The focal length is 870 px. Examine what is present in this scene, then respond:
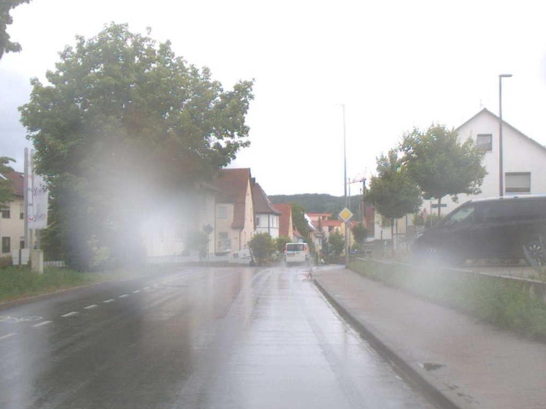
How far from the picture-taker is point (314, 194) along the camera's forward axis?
45.5 m

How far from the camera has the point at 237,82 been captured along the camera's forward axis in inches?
1679

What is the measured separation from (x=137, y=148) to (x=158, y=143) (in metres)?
4.49

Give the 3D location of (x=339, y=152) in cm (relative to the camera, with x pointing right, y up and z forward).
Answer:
(345, 255, 4522)

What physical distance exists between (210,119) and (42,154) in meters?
8.26

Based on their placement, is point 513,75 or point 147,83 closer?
point 513,75

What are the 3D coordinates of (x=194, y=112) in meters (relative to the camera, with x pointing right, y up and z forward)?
(-3.57, 3.99, 39.63)

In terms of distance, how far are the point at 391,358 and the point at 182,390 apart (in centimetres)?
353

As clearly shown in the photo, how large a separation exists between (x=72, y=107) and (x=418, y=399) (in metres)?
32.4

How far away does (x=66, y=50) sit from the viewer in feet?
134

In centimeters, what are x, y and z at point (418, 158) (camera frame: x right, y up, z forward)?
(513, 153, 3066)

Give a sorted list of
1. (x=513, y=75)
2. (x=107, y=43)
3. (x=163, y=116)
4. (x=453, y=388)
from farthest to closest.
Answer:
(x=163, y=116)
(x=107, y=43)
(x=513, y=75)
(x=453, y=388)

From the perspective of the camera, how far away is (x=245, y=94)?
43046mm

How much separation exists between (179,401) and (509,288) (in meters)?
7.92

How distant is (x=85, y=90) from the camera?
129 ft

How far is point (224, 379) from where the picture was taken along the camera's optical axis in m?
9.48

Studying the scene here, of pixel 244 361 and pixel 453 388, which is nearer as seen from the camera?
pixel 453 388

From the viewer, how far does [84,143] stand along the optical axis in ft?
125

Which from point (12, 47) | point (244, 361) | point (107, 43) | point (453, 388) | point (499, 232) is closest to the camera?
point (453, 388)

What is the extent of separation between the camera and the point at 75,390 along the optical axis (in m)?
8.67

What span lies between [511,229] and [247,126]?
2122 centimetres

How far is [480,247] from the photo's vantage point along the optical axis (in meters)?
25.4

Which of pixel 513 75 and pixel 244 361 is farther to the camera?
pixel 513 75
